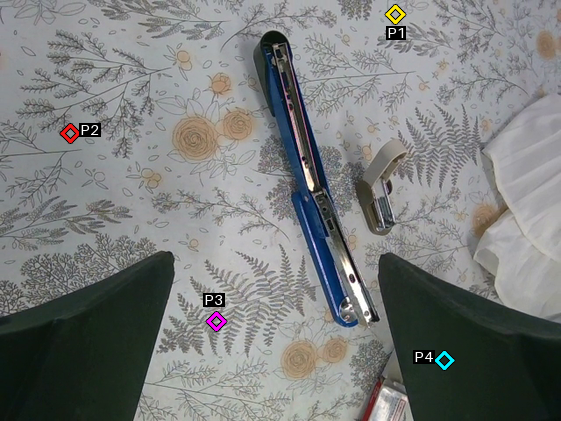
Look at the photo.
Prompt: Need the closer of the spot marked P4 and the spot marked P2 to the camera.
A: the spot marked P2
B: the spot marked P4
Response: B

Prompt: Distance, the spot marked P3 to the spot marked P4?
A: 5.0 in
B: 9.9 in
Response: B

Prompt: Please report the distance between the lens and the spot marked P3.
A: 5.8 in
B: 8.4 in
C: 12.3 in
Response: C

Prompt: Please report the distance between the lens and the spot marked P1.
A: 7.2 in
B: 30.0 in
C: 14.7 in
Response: C

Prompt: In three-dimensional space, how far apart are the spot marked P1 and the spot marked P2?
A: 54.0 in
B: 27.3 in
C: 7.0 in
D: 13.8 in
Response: D

